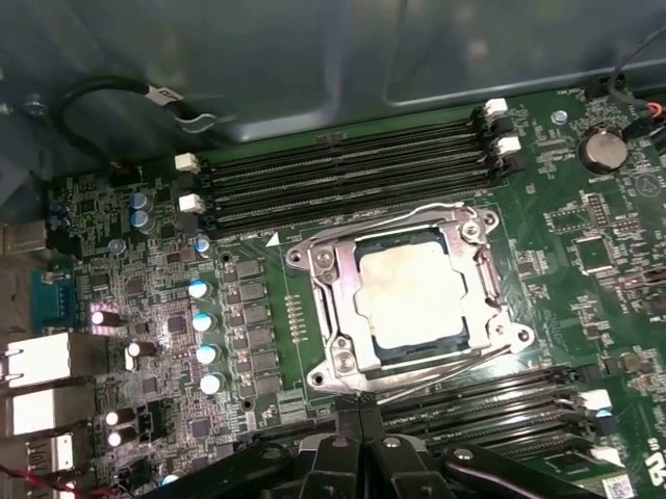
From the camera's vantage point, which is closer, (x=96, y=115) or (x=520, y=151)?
(x=96, y=115)

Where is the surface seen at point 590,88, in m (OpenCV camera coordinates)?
(0.136, -0.086, 0.214)

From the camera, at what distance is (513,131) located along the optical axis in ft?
0.688

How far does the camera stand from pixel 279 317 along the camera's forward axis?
7.34 inches

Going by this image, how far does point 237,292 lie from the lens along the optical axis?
0.615 ft

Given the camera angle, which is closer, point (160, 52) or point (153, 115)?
point (160, 52)

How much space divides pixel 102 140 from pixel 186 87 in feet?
0.155

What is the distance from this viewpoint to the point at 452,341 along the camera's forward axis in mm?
179

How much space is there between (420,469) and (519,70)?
18.4 centimetres

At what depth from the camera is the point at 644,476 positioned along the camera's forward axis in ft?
0.566

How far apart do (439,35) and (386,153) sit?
57 millimetres

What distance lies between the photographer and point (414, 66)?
0.584ft

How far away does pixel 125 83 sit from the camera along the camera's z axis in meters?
0.152

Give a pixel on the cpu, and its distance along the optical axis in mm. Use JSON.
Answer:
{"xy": [408, 294], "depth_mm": 181}

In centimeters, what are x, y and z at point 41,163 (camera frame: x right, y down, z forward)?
(-11.2, -3.5, 15.8)

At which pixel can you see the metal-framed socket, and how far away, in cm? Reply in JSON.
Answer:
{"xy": [333, 313], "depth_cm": 18.3}

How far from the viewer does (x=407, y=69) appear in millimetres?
179

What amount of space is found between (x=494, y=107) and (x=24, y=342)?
22.0 centimetres

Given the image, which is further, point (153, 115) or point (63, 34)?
point (153, 115)
